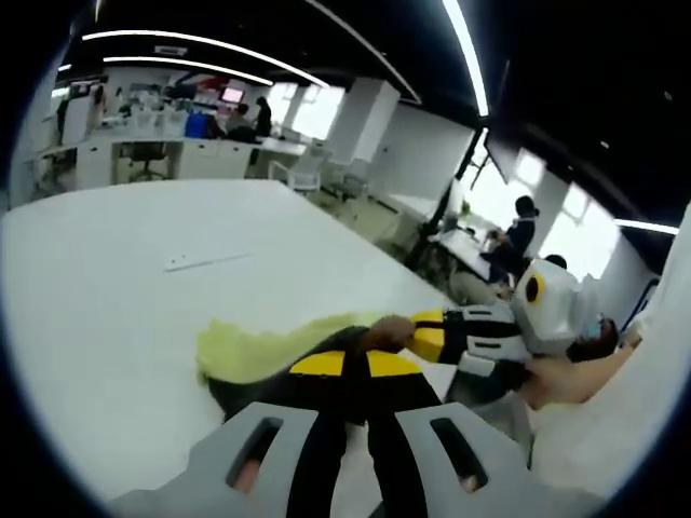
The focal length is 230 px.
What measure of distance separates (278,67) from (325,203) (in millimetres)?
4390

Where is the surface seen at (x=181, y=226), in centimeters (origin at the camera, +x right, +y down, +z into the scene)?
(-49.8, -7.9, 52.1)

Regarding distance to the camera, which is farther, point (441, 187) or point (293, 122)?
point (293, 122)

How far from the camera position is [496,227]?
388.3 cm

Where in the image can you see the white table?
(107, 270)

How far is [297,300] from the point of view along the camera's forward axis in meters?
0.490

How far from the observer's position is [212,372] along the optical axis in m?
0.250

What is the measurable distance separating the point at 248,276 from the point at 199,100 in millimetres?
6408

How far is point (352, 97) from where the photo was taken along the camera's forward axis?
3.818m

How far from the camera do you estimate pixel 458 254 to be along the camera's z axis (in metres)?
0.820

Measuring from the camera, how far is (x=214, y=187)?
0.833 m

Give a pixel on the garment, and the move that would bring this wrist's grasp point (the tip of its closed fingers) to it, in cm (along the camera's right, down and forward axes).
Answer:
(287, 345), offset (-10.9, 10.4, 22.5)

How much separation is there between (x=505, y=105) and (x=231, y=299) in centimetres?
99.2

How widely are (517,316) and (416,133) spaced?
509.9 cm

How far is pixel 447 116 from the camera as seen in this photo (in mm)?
3932

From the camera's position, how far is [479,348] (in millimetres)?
169

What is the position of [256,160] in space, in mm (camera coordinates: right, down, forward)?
(-1612, -1531, 3302)

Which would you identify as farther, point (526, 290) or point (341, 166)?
point (341, 166)

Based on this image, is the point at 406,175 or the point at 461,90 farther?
the point at 406,175
